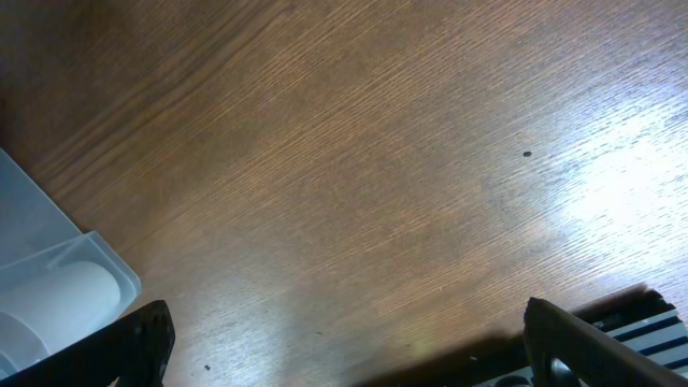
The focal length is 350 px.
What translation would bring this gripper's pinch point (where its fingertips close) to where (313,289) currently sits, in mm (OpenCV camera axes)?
(-24, 51, 212)

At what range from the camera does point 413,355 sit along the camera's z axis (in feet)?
1.029

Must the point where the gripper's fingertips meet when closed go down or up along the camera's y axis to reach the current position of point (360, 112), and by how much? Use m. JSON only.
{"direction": "up", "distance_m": 0.093}

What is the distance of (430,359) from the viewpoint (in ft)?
1.024

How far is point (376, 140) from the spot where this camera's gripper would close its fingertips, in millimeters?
180

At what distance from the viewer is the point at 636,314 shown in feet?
0.860

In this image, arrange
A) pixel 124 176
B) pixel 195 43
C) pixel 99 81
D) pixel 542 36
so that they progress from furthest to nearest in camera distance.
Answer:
pixel 124 176 → pixel 99 81 → pixel 195 43 → pixel 542 36

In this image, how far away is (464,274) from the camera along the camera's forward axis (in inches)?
11.07

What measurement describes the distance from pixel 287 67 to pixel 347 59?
0.044m

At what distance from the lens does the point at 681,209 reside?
0.241m

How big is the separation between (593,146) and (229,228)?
0.928ft

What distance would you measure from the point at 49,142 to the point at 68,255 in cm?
10.0

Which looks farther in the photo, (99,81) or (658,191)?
(99,81)

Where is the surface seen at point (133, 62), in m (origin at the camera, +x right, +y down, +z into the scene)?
(-0.158, -0.099, 0.264)

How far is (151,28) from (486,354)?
0.376 m

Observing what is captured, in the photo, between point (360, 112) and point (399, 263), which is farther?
point (399, 263)

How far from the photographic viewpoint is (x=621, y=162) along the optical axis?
0.779 feet

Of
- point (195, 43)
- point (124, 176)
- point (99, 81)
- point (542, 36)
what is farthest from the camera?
point (124, 176)

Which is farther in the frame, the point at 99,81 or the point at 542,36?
the point at 99,81

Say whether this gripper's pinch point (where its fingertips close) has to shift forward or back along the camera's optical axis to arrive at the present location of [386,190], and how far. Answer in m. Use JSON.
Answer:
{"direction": "forward", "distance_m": 0.173}

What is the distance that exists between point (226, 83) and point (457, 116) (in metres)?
0.170

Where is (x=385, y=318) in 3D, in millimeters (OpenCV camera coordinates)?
(39, 111, 305)

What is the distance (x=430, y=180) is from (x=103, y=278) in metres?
0.302

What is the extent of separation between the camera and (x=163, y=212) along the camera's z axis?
30.4 centimetres

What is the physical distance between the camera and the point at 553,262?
267 millimetres

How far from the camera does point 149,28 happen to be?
0.254m

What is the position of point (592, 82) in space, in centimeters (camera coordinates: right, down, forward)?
(16.4, -7.2, 22.4)
